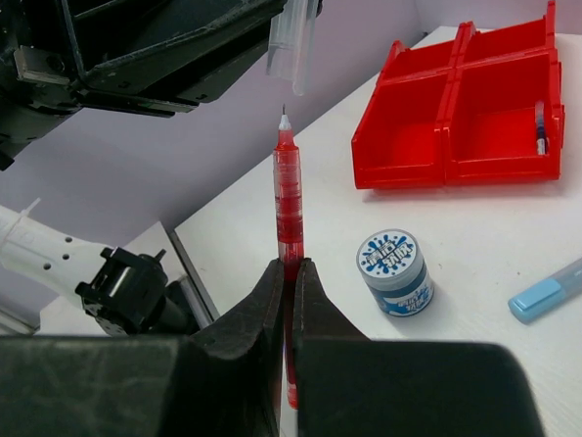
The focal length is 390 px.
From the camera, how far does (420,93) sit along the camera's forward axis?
0.564 metres

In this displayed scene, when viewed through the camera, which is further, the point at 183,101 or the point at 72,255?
the point at 72,255

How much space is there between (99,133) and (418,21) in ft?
2.297

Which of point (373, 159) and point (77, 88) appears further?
point (373, 159)

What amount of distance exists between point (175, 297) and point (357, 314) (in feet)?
0.932

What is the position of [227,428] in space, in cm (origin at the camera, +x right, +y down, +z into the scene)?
(-0.9, 2.9, 5.4)

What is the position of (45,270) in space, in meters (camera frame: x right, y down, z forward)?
(-0.256, 0.055, 0.408)

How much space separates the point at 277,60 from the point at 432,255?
359mm

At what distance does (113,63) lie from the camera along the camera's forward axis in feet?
0.447

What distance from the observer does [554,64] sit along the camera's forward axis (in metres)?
0.441

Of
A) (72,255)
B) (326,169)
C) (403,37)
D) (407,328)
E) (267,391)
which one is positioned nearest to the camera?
(267,391)

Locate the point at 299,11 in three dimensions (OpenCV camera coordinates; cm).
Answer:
(0.3, -6.5, 12.1)

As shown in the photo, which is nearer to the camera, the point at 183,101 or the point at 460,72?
the point at 183,101

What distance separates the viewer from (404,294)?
0.366m

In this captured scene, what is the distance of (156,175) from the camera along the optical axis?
2.328 ft

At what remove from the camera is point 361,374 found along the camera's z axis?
0.103ft

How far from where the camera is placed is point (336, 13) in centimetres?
74.5

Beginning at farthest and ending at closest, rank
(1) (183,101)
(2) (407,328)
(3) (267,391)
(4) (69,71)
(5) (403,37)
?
1. (5) (403,37)
2. (2) (407,328)
3. (1) (183,101)
4. (4) (69,71)
5. (3) (267,391)

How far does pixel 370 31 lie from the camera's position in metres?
0.797

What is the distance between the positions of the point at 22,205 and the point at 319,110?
56.5 centimetres

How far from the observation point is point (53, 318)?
686mm

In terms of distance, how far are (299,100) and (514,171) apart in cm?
47.5

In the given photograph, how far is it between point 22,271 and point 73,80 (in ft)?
1.154
